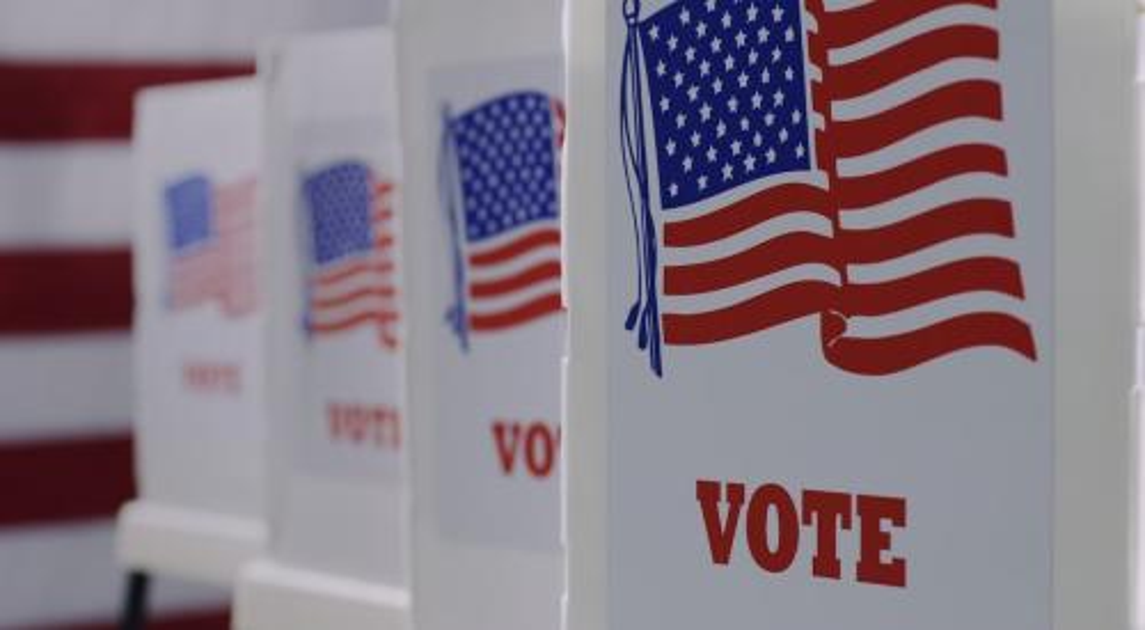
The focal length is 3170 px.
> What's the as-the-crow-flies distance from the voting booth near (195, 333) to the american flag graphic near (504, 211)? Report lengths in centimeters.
103.9 cm
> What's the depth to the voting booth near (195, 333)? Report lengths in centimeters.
315.7 cm
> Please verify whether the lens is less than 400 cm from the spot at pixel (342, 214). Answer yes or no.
yes
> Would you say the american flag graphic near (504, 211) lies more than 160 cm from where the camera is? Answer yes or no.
yes
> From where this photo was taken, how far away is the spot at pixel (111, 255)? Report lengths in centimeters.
412.4 cm
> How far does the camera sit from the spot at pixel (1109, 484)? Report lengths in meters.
1.599 m
